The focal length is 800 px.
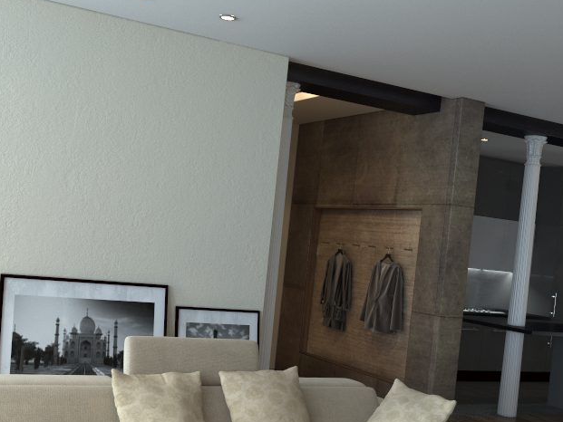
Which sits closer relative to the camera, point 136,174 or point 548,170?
point 136,174

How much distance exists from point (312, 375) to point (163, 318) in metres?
3.46

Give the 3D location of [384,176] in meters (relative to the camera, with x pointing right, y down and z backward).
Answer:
(1.04, -0.35, -8.13)

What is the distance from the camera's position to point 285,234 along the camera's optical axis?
9723mm

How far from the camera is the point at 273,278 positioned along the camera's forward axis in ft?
22.3

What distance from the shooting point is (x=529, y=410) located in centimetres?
862

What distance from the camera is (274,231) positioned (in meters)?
6.81

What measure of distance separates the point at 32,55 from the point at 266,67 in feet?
5.81

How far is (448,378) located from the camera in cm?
720

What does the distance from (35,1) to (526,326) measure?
5.64 m

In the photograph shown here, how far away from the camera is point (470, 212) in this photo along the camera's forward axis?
23.9ft

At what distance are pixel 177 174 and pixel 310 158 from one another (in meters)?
3.71

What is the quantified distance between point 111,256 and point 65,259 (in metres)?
0.33

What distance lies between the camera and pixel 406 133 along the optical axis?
7.89 meters

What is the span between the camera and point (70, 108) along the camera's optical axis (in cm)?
557

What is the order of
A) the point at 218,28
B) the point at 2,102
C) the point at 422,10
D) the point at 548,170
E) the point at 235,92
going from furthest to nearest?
the point at 548,170
the point at 235,92
the point at 218,28
the point at 2,102
the point at 422,10

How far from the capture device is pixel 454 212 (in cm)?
721

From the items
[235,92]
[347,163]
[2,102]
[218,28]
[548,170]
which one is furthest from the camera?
[548,170]

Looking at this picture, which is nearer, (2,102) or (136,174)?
(2,102)

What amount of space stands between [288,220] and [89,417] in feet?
19.4

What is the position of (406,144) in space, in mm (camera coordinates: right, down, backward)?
(1219, -646, -7872)

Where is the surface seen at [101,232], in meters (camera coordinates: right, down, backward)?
(-1.27, 0.15, -5.68)

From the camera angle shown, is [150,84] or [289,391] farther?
[150,84]
